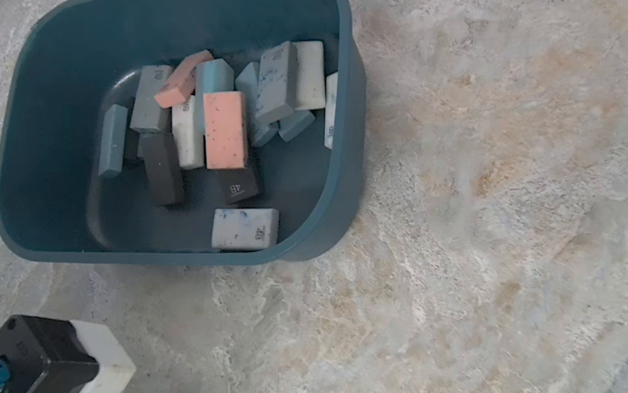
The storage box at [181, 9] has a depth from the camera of 12.9 inches.
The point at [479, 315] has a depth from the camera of 9.5 inches.
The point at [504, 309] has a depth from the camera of 9.3 inches.
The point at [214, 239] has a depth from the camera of 12.4 inches.
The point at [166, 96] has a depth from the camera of 13.3 inches.
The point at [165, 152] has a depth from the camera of 13.2 inches.
